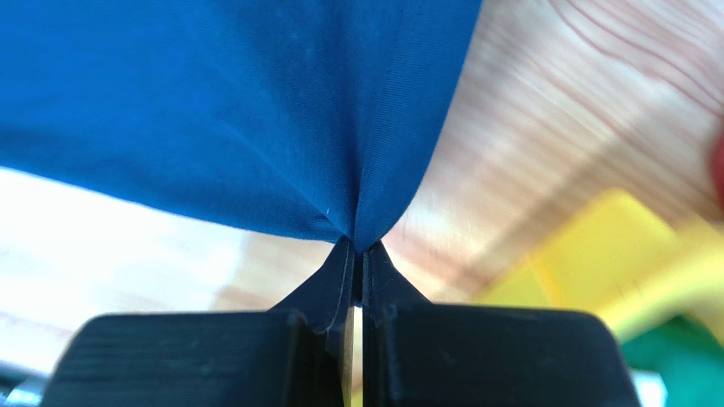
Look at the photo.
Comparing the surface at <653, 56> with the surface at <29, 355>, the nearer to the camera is the surface at <653, 56>.
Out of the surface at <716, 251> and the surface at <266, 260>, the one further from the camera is the surface at <266, 260>.
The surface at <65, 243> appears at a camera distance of 20.0 cm.
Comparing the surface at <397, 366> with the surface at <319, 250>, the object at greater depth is the surface at <319, 250>.
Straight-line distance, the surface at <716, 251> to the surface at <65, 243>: 29.0 cm.
